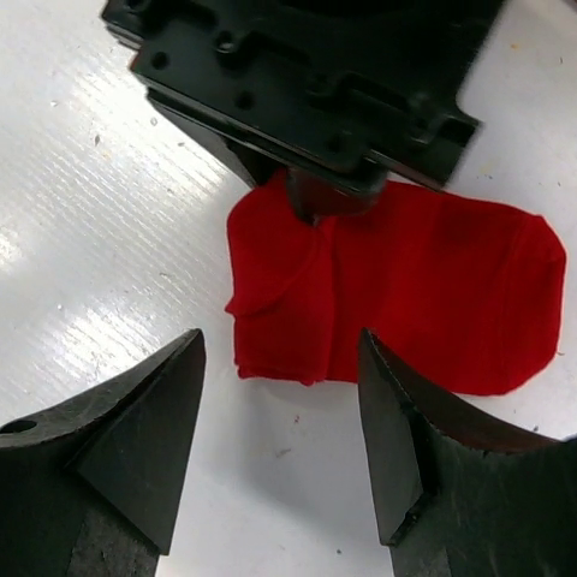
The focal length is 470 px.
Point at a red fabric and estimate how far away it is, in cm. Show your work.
Position in the image: (452, 277)
Opposite edges: (233, 275), (560, 298)
Size in pixels = sqrt((560 - 233)^2 + (298 - 275)^2) = 328 px
True size ≈ 13.2 cm
Distance = focal length * true size / size in pixels = 470 * 13.2 / 328 = 18.9 cm
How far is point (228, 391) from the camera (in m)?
0.193
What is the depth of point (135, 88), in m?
0.194
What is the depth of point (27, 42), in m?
0.191
